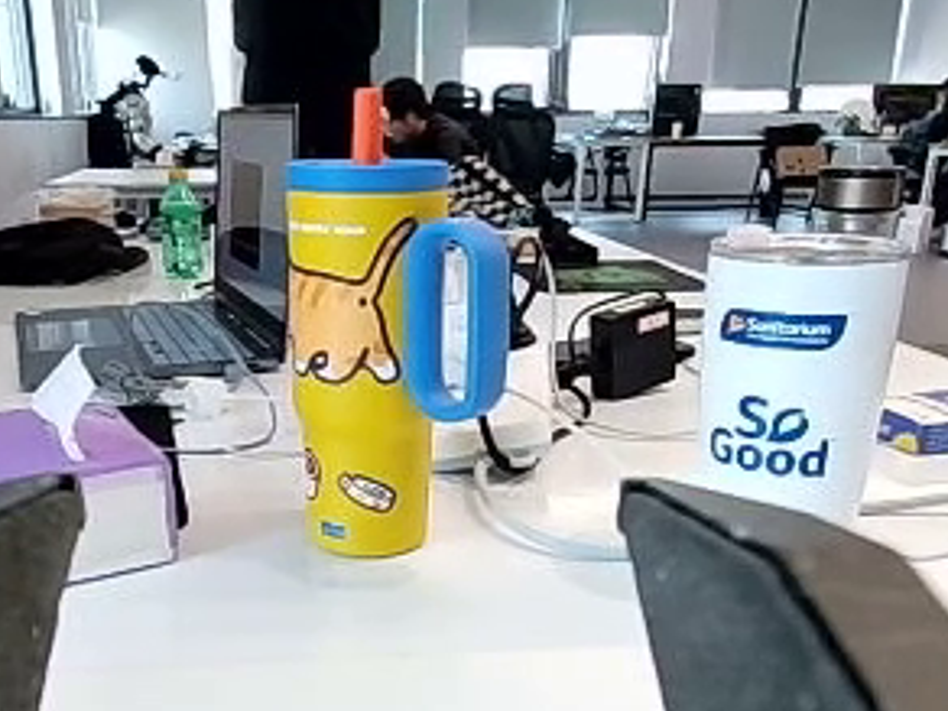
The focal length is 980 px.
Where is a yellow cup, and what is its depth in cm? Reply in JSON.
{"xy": [371, 235], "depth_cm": 48.5}
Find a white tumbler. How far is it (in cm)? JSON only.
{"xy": [806, 303], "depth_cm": 44.2}
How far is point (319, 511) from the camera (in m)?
0.549
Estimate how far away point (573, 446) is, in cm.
71.2
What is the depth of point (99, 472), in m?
0.501
